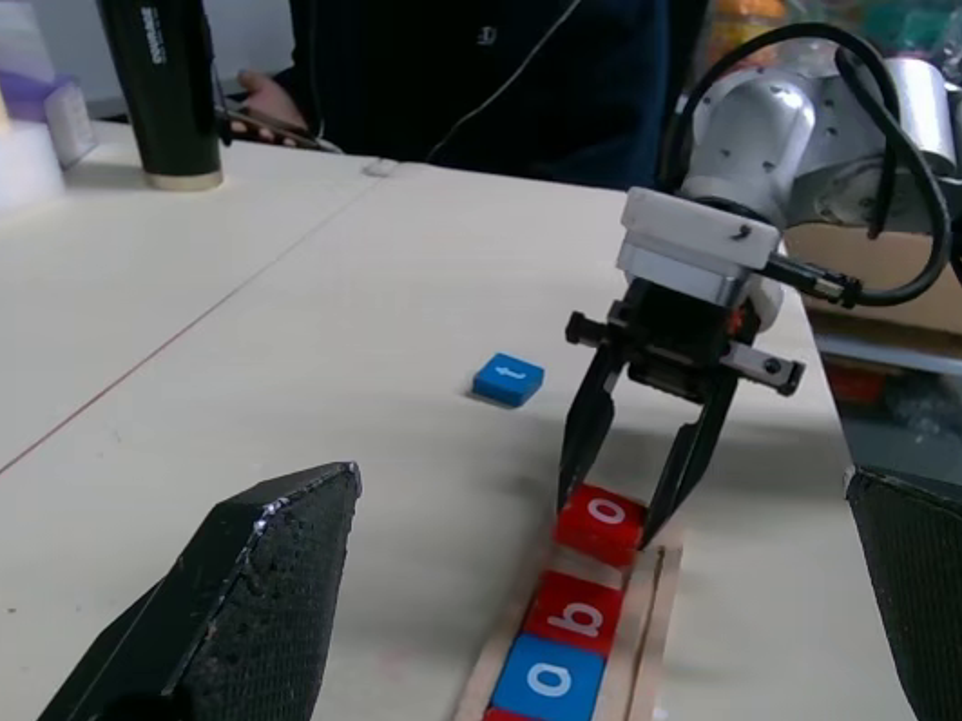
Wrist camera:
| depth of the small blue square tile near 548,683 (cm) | 23.7 |
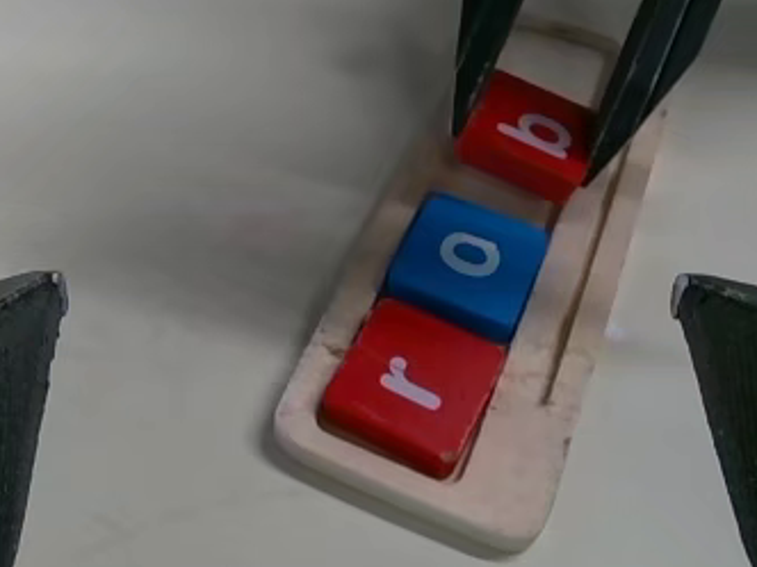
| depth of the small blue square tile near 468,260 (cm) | 21.8 |
